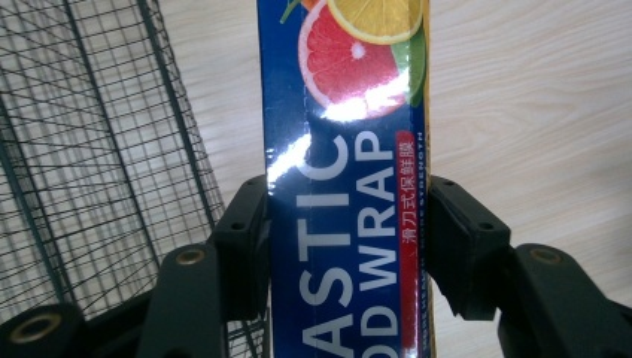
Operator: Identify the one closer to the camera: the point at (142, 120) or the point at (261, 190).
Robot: The point at (261, 190).
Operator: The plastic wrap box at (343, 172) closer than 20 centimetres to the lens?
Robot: Yes.
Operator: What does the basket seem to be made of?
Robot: The basket seems to be made of dark metal wire.
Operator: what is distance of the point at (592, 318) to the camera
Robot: Approx. 5.0 centimetres.
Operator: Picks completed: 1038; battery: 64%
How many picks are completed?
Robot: 1038 picks
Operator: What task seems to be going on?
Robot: A gripper is holding a boxed item near a wire basket, either picking it up or placing it.
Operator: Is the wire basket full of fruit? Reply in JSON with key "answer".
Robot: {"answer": "no"}
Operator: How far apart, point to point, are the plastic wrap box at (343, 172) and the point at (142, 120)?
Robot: Approx. 26.1 centimetres.
